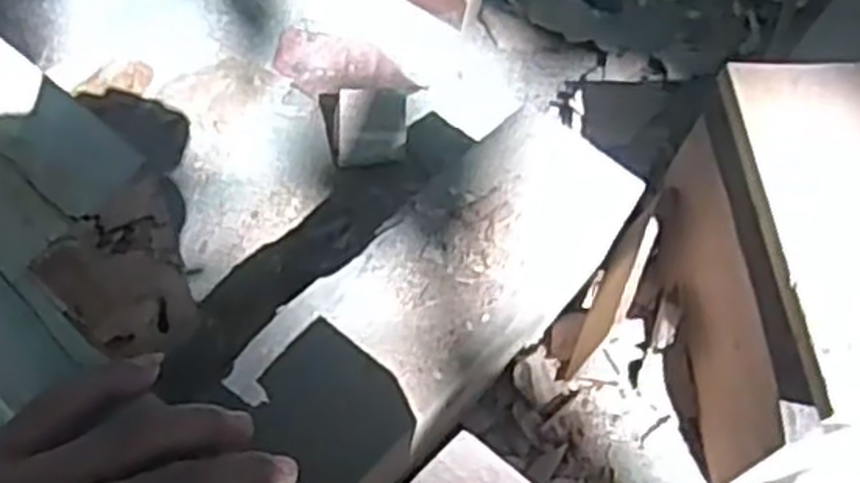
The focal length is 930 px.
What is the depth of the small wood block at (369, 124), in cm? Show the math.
Edges: (321, 114), (407, 114)
Physical size: about 7.1 cm
Size in pixels = 407 - 321 = 86 px
Distance from the camera = focal length * physical size / size in pixels = 930 * 7.1 / 86 = 76.8 cm
